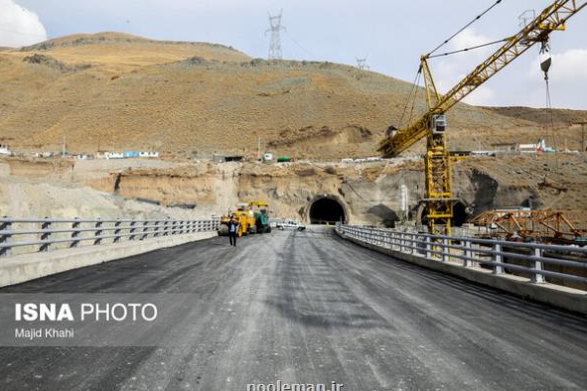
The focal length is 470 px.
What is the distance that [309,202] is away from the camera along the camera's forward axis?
77426mm

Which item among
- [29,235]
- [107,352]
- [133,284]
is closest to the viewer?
[107,352]

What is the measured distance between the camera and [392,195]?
75.7 m

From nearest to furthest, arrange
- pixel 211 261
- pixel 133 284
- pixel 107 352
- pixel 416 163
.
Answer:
pixel 107 352 → pixel 133 284 → pixel 211 261 → pixel 416 163

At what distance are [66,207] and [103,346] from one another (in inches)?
1072

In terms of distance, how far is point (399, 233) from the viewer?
73.8ft

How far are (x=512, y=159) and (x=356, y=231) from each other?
1840 inches

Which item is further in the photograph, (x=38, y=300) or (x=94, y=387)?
(x=38, y=300)

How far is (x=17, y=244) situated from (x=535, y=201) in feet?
221

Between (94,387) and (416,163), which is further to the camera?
(416,163)

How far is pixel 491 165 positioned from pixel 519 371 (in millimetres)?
72554

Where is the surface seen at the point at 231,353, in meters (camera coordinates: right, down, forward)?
(-0.68, 1.76, 5.22)

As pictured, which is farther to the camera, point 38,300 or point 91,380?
point 38,300

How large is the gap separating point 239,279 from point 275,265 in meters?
3.96

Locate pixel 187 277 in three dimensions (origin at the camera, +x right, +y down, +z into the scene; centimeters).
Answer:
(-265, 204, 1174)

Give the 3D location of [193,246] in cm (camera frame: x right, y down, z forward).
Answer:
(-535, 273, 2518)

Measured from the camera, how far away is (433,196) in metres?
56.6

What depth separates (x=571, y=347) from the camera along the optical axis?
6007 millimetres

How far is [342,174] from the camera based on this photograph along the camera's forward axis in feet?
259

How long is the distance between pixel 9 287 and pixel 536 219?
4567 centimetres

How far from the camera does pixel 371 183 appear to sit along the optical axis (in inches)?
3020

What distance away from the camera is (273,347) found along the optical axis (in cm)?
552

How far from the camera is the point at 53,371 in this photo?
14.8 ft
